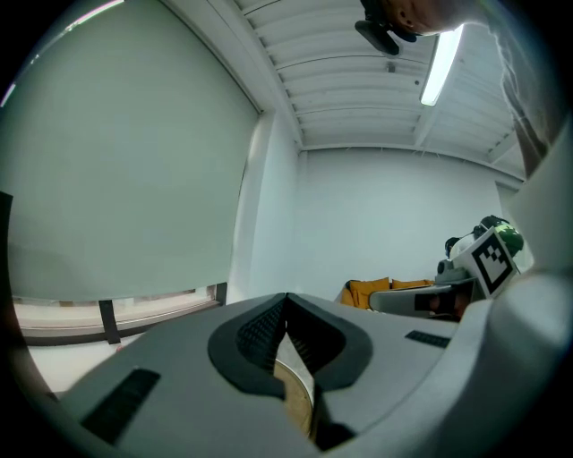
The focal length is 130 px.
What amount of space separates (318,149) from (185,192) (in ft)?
7.38

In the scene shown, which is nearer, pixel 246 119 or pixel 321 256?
pixel 246 119

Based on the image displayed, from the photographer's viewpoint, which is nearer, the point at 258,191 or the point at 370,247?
the point at 258,191

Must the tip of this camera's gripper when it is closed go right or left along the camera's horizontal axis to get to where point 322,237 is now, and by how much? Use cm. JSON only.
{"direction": "right", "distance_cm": 52.3}

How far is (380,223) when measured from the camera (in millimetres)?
1722

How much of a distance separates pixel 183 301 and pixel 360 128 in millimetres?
3175

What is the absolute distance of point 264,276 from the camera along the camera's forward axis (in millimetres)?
1281

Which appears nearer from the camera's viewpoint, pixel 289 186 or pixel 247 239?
pixel 247 239

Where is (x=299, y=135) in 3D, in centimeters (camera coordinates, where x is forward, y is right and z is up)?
(192.0, 20.5, 149.2)

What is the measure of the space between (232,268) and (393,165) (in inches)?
105.22

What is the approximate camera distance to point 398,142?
1.62 m

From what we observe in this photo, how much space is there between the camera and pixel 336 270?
1820 mm

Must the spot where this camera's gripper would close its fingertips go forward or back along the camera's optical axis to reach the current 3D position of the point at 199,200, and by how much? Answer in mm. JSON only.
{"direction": "forward", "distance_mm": 696}

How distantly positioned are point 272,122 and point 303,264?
190.2 centimetres

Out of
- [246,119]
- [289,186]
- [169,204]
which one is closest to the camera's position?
[169,204]

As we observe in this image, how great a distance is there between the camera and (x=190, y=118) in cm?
62.7

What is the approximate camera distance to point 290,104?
1.47 metres

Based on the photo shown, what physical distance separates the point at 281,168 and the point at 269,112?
2.399 feet

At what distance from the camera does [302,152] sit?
224.1 centimetres

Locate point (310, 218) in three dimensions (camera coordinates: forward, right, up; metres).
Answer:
(2.050, 0.361, 0.148)

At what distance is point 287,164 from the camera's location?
5.757ft

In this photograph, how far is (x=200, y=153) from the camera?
0.77 meters

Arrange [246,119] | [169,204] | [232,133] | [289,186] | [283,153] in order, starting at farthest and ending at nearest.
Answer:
1. [289,186]
2. [283,153]
3. [246,119]
4. [232,133]
5. [169,204]

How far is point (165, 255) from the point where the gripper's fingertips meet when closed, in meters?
0.85

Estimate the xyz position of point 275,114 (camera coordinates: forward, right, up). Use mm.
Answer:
(1308, -133, 1343)

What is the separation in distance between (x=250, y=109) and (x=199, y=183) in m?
1.10

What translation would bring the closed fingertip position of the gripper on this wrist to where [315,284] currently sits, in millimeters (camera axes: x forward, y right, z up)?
(1764, 414, -762)
